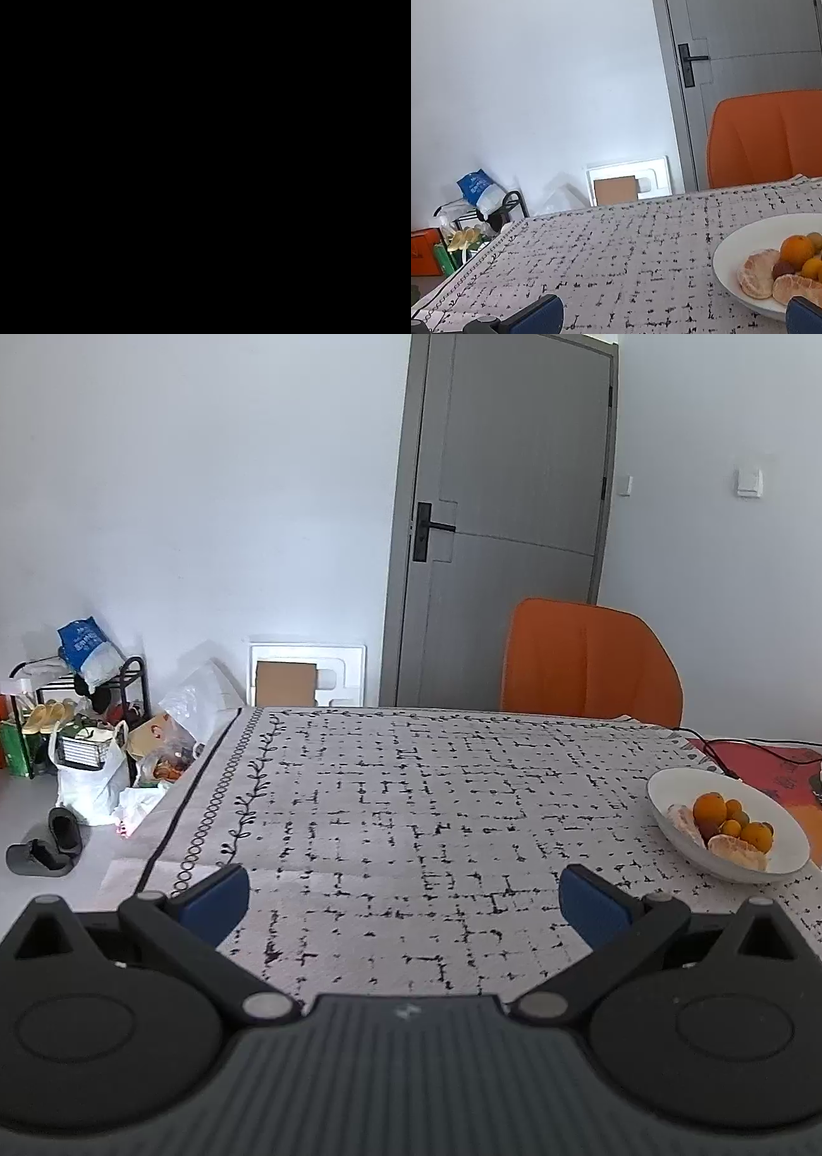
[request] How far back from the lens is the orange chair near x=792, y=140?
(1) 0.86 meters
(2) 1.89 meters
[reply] (1) 0.86 meters
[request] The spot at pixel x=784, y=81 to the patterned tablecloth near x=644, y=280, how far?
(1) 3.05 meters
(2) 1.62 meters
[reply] (2) 1.62 meters
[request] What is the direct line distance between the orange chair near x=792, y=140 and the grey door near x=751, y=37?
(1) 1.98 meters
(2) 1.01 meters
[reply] (2) 1.01 meters
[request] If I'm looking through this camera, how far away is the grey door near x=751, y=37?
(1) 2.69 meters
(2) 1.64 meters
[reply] (2) 1.64 meters
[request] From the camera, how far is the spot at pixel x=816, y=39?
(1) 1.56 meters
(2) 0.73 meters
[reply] (1) 1.56 meters
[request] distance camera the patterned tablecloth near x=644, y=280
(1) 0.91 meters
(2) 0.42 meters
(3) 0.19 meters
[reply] (2) 0.42 meters
